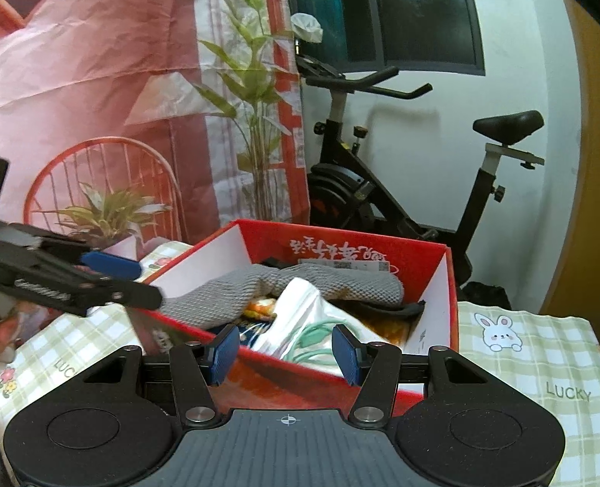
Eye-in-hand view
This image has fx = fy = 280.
Seen from the camera, the point at 81,276 lies at a depth of 131 millimetres.
Seen from the camera, the point at 132,224 lies at a depth of 598 millimetres.
Seen from the camera, the point at 148,155 lies at a depth of 587 millimetres.
Seen from the camera, the point at 409,126 lies at a depth of 1080 millimetres.
